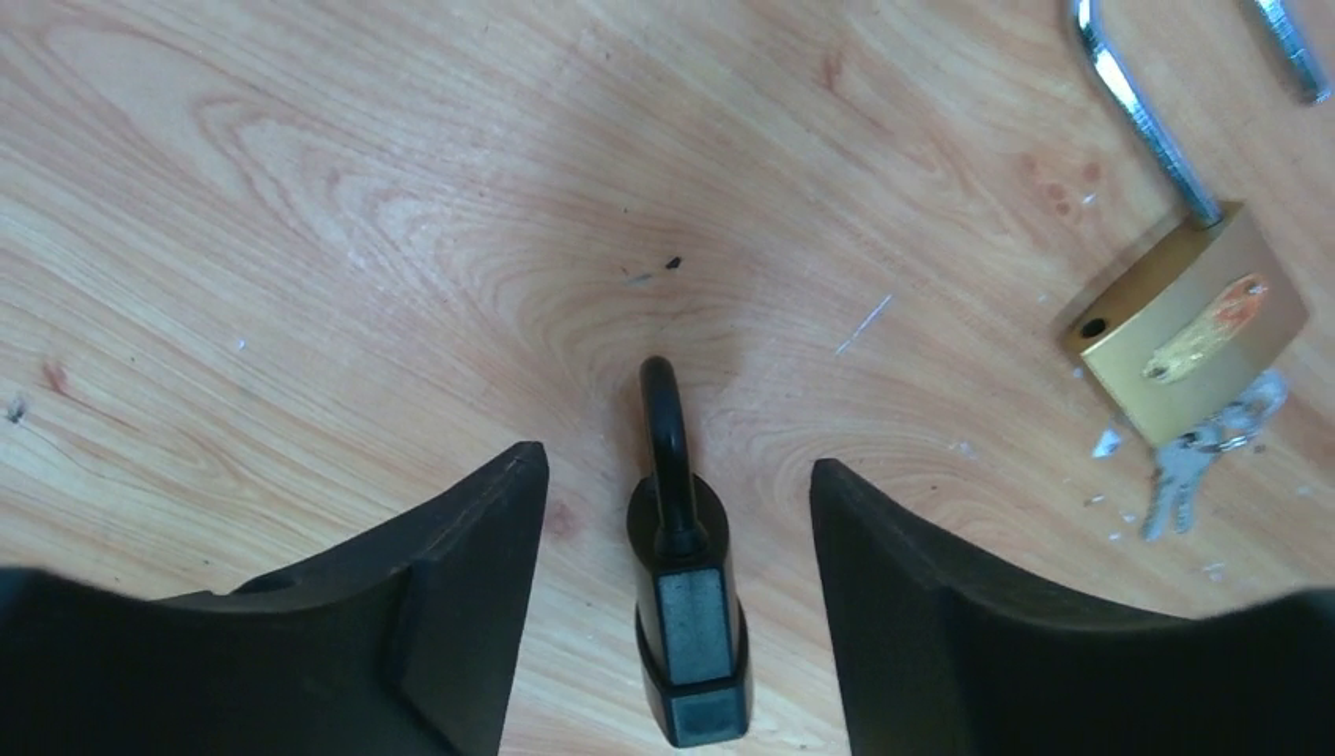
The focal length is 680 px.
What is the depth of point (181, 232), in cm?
16.1
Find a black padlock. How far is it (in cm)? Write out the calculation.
Location: (688, 610)
Edge pixels: (636, 558), (728, 542)
Span in pixels = √((728 − 636)² + (558 − 542)²) = 93 px
Real span ≈ 2.1 cm
Distance from the camera = focal length × real span / span in pixels = 680 × 2.1 / 93 = 15.4 cm
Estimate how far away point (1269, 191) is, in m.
0.190
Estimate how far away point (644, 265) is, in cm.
17.7
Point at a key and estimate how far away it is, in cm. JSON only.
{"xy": [1184, 457], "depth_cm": 21.4}
